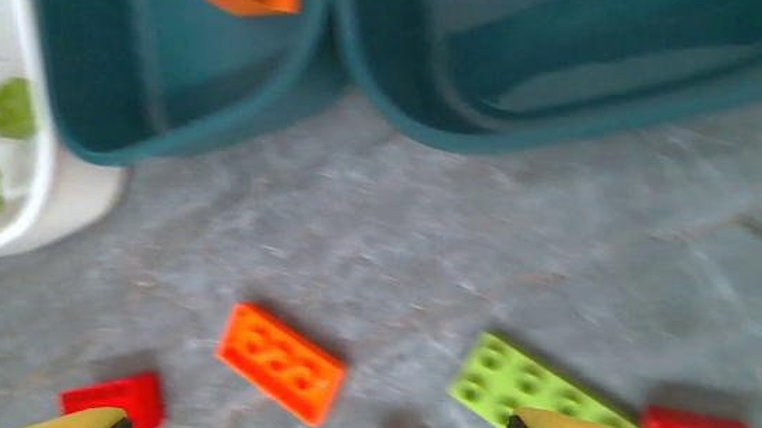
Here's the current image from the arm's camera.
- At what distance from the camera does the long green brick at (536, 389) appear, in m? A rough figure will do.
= 0.21
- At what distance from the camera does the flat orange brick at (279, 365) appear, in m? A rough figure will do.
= 0.27
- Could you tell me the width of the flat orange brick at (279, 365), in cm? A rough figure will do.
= 4
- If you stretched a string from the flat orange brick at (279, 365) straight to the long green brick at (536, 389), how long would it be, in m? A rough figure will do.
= 0.12
